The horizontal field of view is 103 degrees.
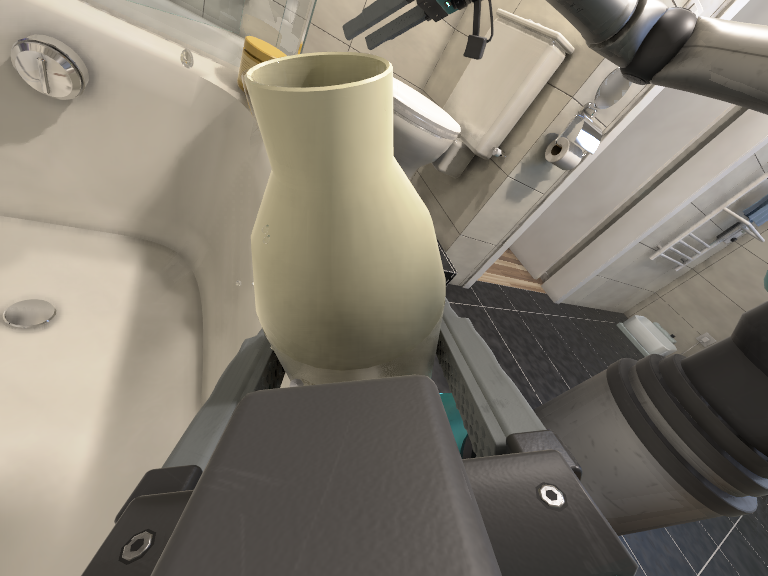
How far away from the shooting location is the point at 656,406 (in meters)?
0.30

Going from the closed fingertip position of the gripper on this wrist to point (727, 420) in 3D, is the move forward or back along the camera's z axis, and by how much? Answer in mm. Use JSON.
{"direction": "forward", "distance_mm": 104}

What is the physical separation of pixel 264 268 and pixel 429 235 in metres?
0.04

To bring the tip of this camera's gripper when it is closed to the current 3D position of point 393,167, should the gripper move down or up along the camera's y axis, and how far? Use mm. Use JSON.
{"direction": "up", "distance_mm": 40}

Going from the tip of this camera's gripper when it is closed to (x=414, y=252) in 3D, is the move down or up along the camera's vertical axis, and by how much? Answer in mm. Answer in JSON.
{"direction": "up", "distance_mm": 20}

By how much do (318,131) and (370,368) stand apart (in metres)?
0.06

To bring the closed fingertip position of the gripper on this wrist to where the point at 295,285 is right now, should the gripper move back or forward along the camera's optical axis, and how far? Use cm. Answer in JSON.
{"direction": "back", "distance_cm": 9.3}

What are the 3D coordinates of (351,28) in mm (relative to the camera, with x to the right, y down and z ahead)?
(-46, -364, 432)

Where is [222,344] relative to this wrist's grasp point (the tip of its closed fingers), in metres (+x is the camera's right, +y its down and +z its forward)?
(-0.278, 0.091, 0.387)

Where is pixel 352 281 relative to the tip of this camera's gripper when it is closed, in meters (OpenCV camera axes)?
(0.005, -0.012, -0.095)

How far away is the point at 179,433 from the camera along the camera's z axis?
50.6 cm

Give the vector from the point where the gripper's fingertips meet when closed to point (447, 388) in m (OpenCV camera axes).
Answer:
(0.245, 0.357, 0.958)

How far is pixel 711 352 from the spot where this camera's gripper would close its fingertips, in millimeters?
361

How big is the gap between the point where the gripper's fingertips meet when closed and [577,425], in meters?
0.33

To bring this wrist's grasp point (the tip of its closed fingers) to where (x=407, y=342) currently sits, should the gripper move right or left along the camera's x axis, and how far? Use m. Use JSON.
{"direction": "right", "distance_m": 0.020}

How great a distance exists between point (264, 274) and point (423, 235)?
0.04 metres

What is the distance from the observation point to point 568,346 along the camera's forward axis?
1838 millimetres

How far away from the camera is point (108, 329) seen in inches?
22.21

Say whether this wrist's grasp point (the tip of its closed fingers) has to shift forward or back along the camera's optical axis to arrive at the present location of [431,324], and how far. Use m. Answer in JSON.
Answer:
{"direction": "back", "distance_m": 0.073}

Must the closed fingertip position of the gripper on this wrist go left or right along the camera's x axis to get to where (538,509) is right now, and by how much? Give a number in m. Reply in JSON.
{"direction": "right", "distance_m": 0.038}
